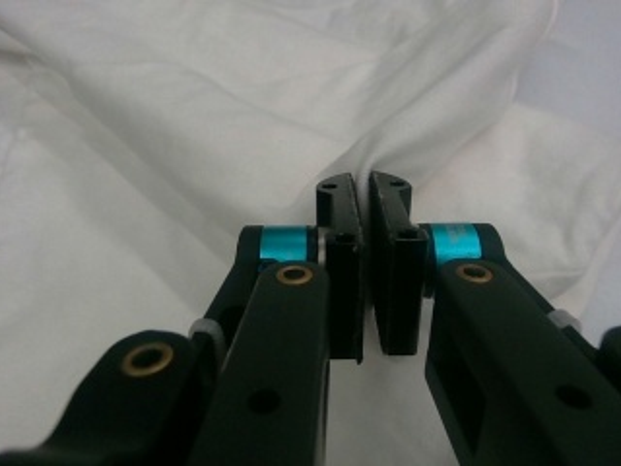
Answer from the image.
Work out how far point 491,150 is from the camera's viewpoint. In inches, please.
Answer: It's roughly 5.7 in from the lens.
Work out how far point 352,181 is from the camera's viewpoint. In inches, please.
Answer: It's roughly 4.8 in from the lens.
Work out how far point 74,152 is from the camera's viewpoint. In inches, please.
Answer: It's roughly 7.5 in from the lens.
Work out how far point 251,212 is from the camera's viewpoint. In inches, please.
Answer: It's roughly 5.4 in from the lens.
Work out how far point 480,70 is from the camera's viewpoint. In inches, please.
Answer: It's roughly 5.9 in from the lens.
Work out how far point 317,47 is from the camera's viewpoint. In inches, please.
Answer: It's roughly 7.9 in from the lens.
